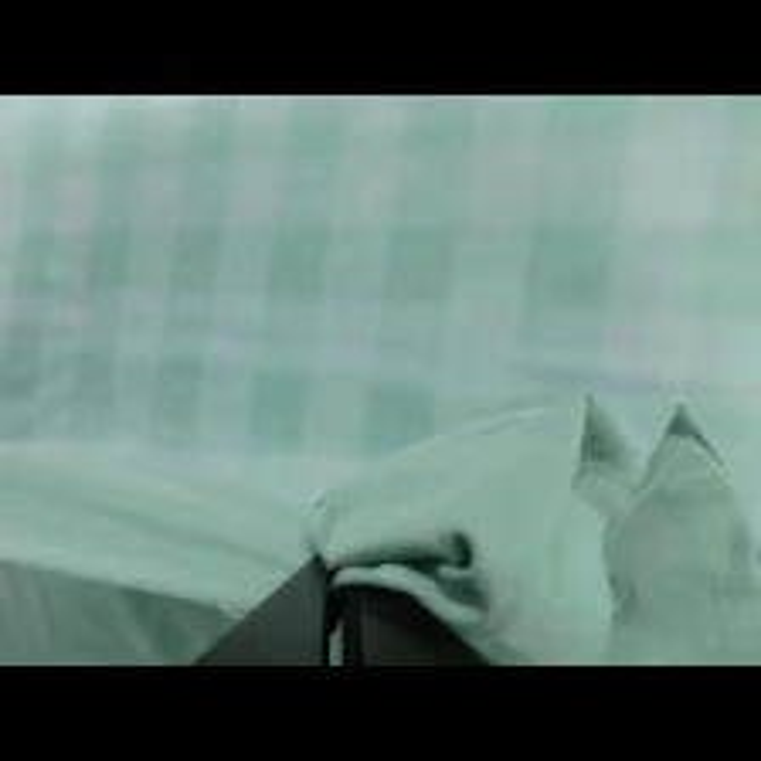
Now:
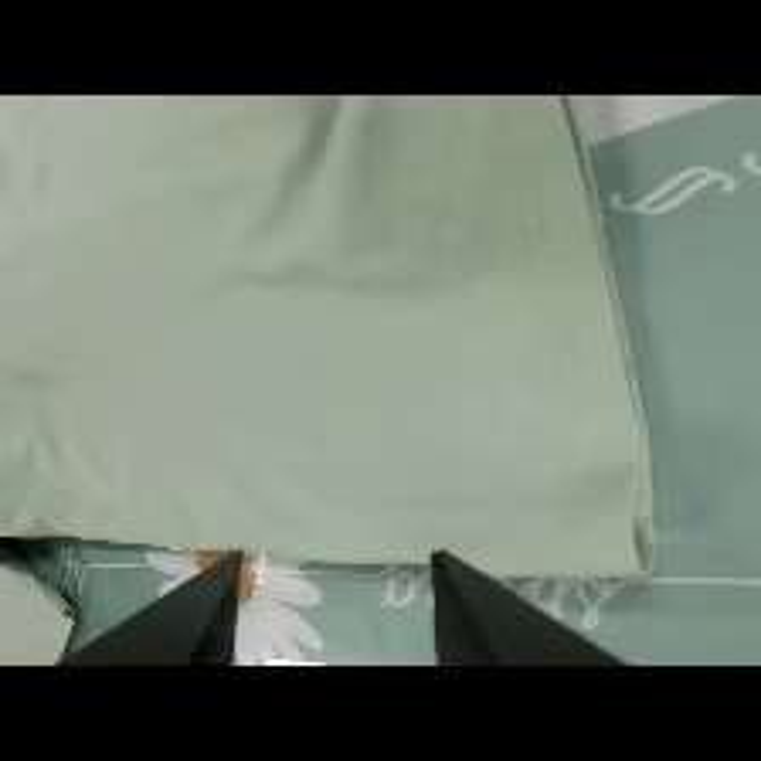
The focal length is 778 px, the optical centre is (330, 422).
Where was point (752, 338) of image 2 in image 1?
out of view
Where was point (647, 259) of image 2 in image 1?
out of view
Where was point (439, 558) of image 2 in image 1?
on the gripper
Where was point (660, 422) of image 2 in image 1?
out of view
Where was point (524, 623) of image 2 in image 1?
on the gripper
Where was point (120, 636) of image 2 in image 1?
on the gripper
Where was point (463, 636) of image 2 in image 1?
on the gripper
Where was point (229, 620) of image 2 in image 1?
on the gripper
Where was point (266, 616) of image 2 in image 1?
out of view
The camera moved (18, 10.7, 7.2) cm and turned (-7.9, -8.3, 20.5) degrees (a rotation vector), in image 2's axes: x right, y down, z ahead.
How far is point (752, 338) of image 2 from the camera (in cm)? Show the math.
In image 1: out of view, so can't triangulate
Depth ≈ 21.3 cm
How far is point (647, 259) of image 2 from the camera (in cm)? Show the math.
In image 1: out of view, so can't triangulate
Depth ≈ 22.4 cm
